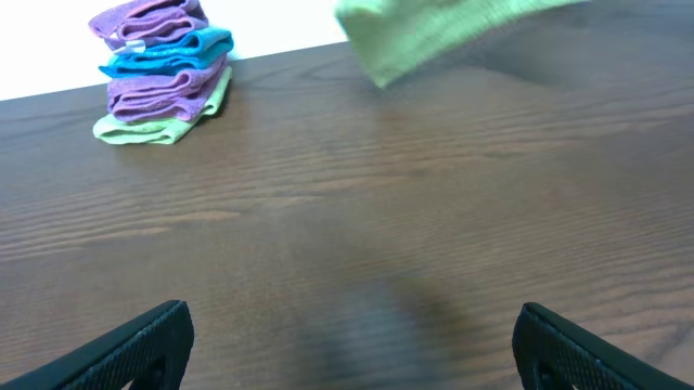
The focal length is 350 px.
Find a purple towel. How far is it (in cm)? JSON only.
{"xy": [148, 96], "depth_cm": 39.9}
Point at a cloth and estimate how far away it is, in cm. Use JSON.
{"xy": [163, 130], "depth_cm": 40.9}
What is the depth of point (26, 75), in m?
0.532
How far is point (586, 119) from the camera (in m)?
0.378
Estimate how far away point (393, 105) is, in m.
0.429
